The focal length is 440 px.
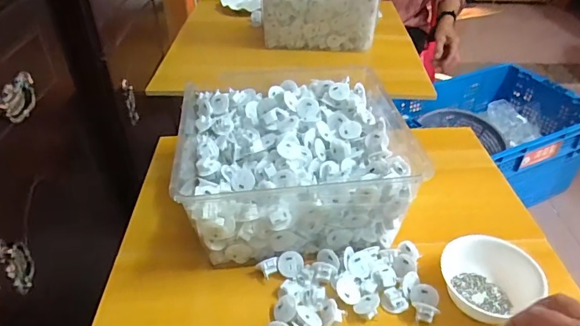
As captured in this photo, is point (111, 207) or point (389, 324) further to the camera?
point (111, 207)

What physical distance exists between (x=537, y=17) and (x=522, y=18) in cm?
7.4

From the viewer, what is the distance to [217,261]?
0.574 meters

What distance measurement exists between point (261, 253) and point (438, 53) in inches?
33.46

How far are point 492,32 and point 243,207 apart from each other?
98.05 inches

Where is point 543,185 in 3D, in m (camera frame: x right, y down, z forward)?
(0.742, 0.065, 1.290)

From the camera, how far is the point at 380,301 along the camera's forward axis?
52.7 centimetres

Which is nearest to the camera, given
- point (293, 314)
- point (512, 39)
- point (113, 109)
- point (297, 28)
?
point (293, 314)

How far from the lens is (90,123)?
748 mm

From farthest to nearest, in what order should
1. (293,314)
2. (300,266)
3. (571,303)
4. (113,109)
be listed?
1. (113,109)
2. (300,266)
3. (293,314)
4. (571,303)

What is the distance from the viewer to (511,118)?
1386mm

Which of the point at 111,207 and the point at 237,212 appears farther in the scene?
the point at 111,207

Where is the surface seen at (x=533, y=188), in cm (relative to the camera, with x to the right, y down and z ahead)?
(70.9, 7.3, 128.4)

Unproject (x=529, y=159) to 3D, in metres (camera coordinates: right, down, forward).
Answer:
(0.625, -0.010, 1.148)

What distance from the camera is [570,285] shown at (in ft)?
1.868

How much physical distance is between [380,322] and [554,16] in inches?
97.67

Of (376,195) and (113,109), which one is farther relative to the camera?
(113,109)

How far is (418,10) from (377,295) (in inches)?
43.19

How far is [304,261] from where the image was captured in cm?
58.4

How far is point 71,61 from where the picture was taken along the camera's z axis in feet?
2.258

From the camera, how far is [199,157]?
610 mm

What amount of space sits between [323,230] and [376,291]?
3.84 inches

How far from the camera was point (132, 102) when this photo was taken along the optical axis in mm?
777
